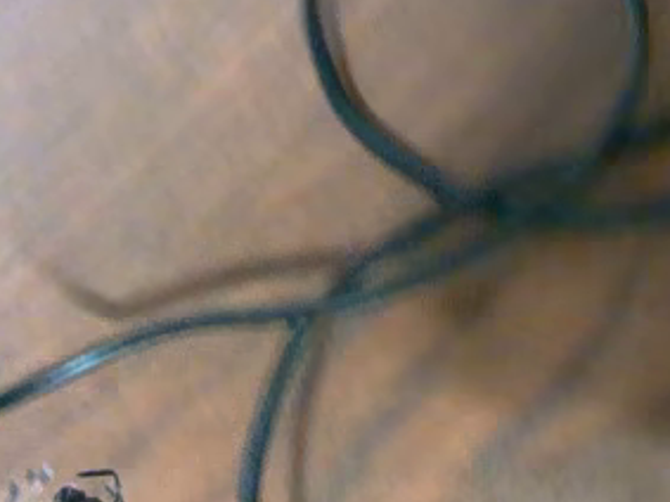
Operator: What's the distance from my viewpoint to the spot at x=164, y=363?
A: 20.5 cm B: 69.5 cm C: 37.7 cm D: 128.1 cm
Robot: A: 20.5 cm
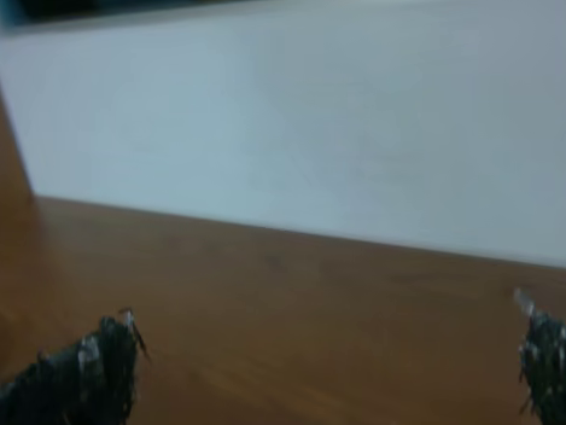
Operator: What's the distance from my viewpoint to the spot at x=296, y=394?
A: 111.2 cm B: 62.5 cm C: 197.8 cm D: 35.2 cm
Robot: D: 35.2 cm
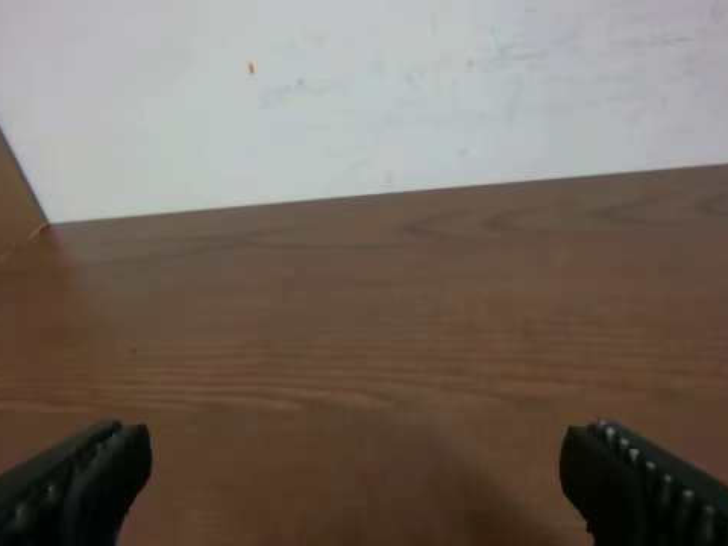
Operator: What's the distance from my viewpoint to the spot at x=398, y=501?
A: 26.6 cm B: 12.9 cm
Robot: A: 26.6 cm
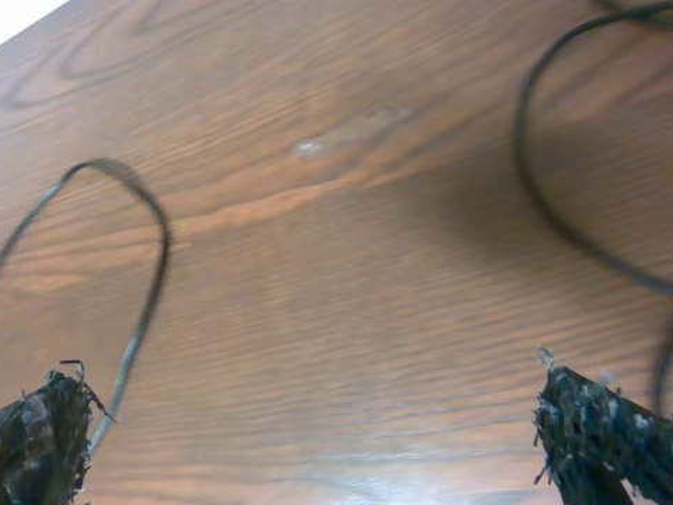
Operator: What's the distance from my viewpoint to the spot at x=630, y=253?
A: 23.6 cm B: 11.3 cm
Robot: A: 23.6 cm
